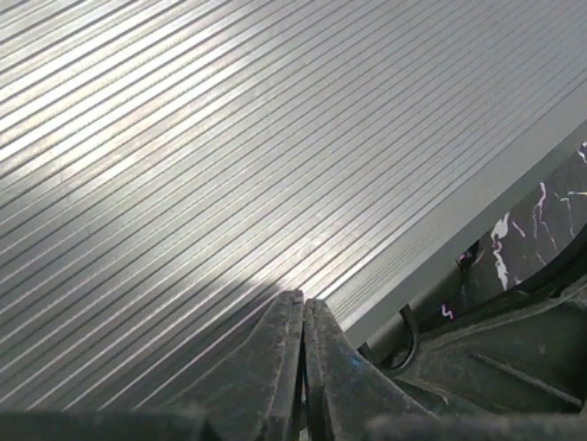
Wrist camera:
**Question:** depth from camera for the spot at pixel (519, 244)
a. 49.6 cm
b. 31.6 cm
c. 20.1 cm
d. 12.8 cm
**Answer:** b

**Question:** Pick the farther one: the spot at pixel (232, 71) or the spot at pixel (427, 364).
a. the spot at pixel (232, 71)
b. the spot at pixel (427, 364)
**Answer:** b

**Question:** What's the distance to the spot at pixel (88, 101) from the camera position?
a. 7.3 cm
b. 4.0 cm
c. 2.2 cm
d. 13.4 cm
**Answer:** d

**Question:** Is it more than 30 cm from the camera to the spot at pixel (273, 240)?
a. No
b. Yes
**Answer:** a

